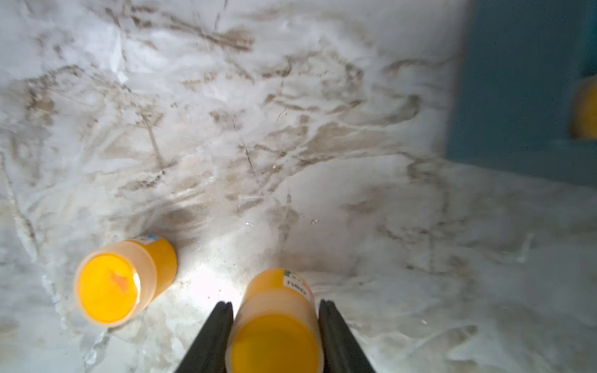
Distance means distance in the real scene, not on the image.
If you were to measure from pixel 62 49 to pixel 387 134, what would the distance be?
20.2 cm

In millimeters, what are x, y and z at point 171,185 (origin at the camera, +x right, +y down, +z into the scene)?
(-75, -1, 135)

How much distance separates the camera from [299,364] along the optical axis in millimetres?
73

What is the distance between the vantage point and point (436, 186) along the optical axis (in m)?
0.138

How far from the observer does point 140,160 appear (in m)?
0.134

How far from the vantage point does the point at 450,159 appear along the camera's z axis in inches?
5.41

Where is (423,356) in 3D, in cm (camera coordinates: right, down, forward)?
(6.6, 8.4, 13.9)

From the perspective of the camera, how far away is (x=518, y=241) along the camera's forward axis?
0.139 metres

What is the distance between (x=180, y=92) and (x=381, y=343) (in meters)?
0.174

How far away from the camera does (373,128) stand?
0.450ft

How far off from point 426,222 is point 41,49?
0.250 metres

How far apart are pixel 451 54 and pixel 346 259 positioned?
0.120m

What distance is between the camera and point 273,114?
0.446 ft

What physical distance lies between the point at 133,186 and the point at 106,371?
4.07 inches

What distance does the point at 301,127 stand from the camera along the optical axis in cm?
13.6

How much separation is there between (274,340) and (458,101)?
142mm

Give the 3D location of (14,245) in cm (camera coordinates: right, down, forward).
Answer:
(-17.6, 3.4, 13.3)

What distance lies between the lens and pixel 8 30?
132mm
